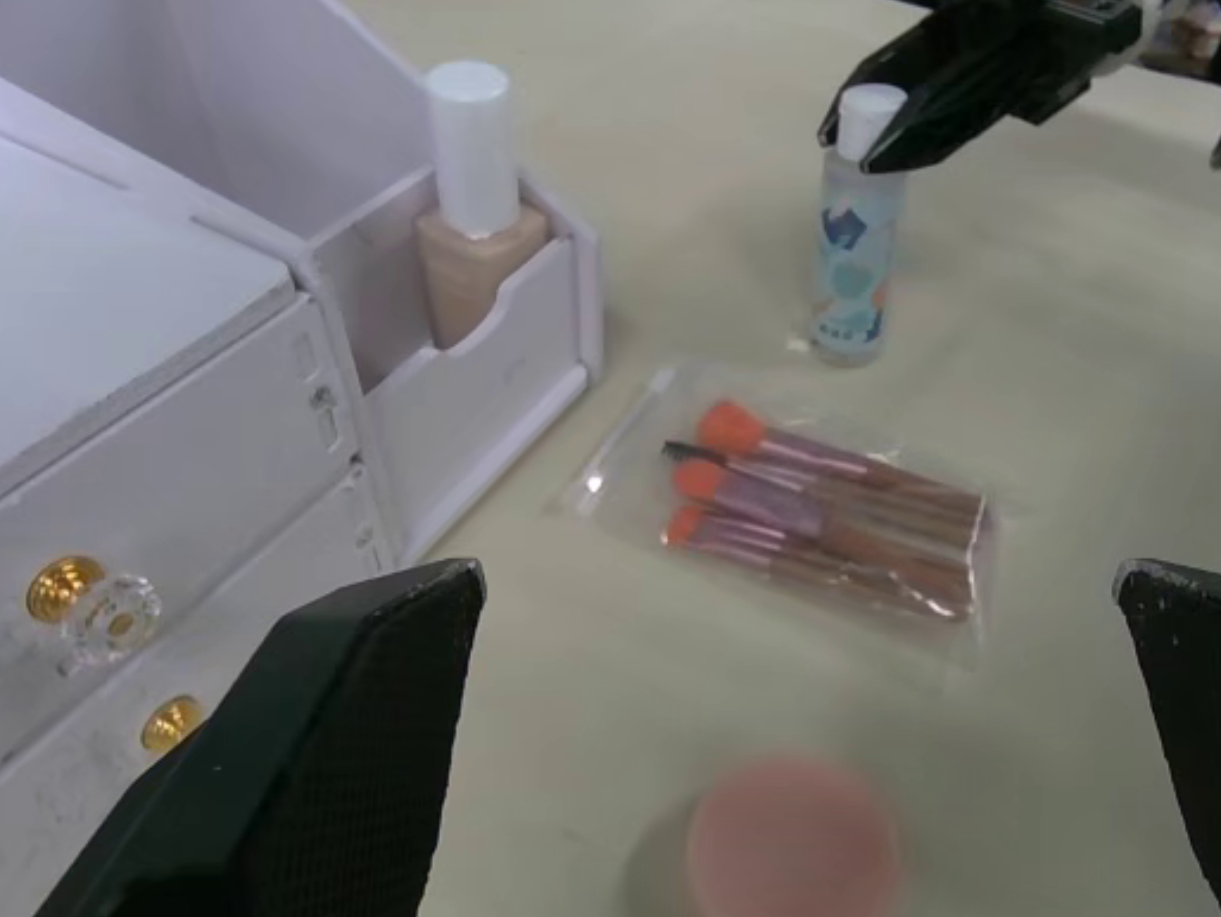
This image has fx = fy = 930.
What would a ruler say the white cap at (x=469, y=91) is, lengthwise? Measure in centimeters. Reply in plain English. 5.0 centimetres or so.
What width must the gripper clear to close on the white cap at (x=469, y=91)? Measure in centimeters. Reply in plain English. I'd estimate 2.3 centimetres.
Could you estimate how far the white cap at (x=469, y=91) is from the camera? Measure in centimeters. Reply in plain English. 26.9 centimetres.
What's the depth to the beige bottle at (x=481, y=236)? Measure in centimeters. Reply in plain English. Approximately 29.5 centimetres.
